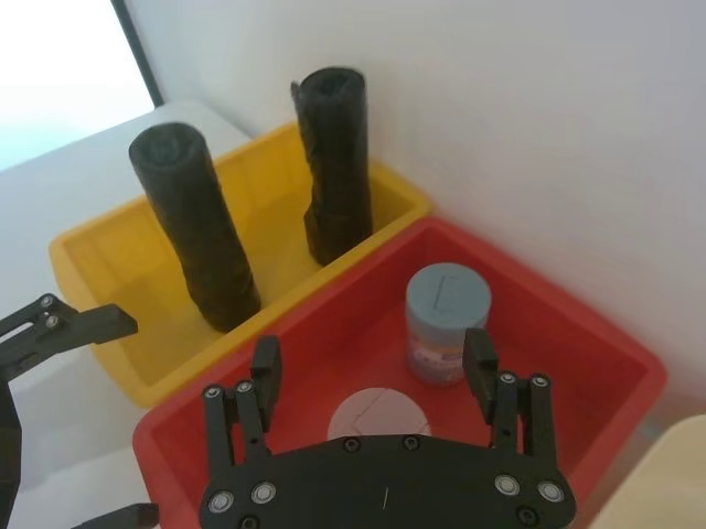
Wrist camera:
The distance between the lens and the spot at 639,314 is 0.249 metres.
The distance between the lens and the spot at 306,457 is 0.111 metres.
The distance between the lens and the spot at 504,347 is 0.314 metres.
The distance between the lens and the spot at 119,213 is 0.331 metres.
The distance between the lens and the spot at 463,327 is 0.240 metres.
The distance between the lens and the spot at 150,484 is 0.209 metres.
